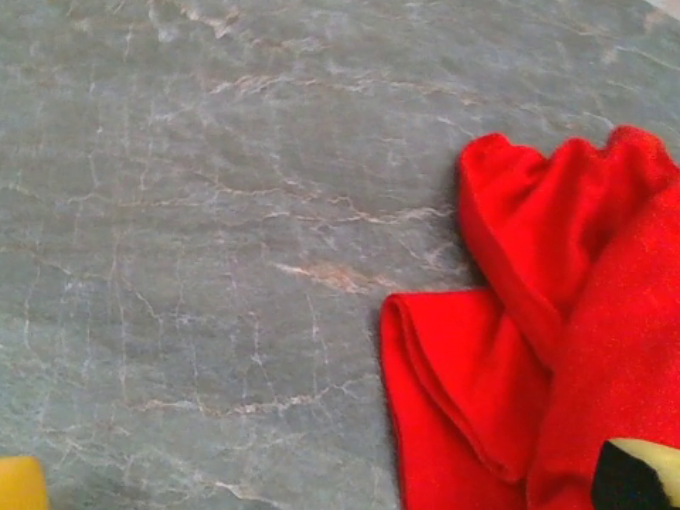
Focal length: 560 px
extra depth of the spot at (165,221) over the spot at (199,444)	0.027 meters
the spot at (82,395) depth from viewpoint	0.163 meters
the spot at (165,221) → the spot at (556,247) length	0.150 meters
